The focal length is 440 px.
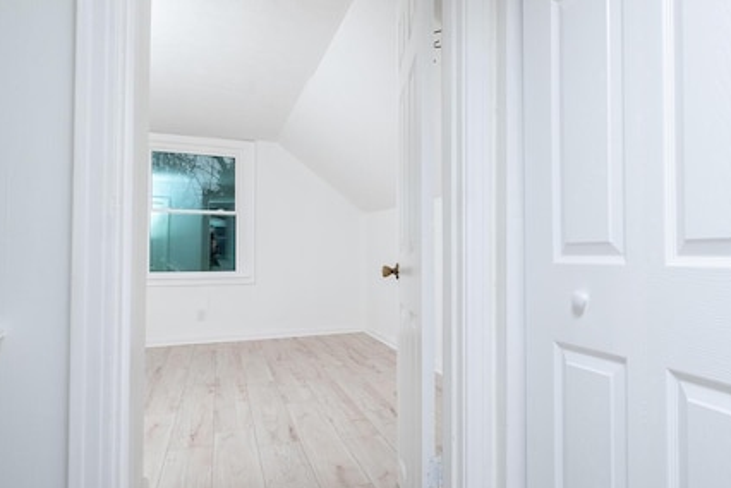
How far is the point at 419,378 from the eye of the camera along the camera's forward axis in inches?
46.2

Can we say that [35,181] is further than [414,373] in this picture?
No

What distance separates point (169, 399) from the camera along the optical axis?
287cm

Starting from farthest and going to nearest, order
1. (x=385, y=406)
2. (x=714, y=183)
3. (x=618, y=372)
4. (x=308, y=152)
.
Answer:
1. (x=308, y=152)
2. (x=385, y=406)
3. (x=618, y=372)
4. (x=714, y=183)

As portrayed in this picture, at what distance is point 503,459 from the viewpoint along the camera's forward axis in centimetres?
98

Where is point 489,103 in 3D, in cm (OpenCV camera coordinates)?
(30, -33, 106)

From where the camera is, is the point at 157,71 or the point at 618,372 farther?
the point at 157,71

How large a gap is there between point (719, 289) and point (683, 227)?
0.11 metres

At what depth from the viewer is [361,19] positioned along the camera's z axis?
8.07ft

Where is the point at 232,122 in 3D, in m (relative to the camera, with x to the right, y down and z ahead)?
(-1.24, -1.12, 4.46)

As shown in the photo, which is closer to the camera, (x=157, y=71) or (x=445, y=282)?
(x=445, y=282)

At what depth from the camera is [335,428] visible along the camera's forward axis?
2269mm

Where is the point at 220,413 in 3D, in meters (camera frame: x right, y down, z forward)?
(-0.84, 1.00, 2.60)

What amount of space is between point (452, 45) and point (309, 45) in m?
1.94

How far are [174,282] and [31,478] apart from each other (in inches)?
167

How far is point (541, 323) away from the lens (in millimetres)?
944

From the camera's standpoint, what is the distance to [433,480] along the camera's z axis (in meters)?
1.10

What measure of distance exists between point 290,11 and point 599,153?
211 cm

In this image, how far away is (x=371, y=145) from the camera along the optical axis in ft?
11.8

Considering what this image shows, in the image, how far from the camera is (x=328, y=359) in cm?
387

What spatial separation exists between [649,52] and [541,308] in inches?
20.2

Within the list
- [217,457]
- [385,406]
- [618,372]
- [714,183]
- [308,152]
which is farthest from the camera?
[308,152]

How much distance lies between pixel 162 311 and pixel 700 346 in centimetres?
485
